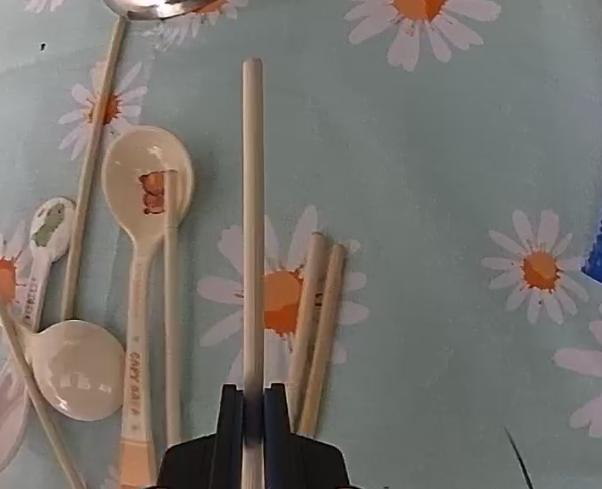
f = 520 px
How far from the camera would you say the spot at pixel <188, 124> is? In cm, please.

The spot at pixel <188, 124> sits about 22.0 cm away.

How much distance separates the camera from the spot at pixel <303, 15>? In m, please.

About 0.213 m from the camera.

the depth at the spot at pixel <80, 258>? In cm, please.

22.4 cm, roughly.

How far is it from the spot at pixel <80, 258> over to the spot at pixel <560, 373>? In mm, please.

It comes to 204 mm.

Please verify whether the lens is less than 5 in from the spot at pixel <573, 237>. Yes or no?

no

